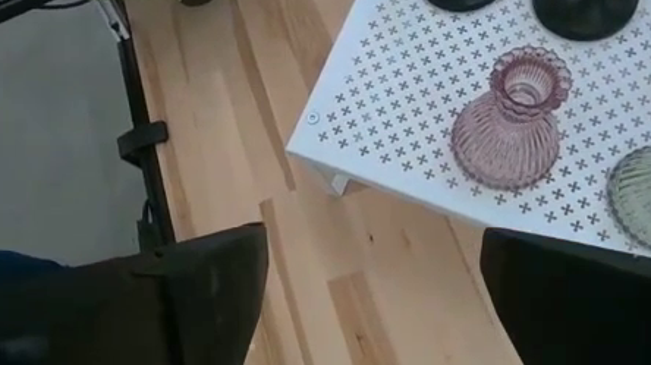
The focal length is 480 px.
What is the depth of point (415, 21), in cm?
36.1
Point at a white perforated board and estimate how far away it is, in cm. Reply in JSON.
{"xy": [414, 52], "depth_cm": 35.3}
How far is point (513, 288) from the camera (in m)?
0.093
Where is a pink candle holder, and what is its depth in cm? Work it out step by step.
Location: (505, 134)
Endpoints: (482, 93), (558, 147)
Size in the image = sqrt((558 - 482)**2 + (147 - 93)**2) = 93 px
Physical size ~ 5.6 cm
Distance from the camera = focal length * physical size / size in the image = 480 * 5.6 / 93 = 28.9 cm
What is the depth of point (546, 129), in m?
0.277
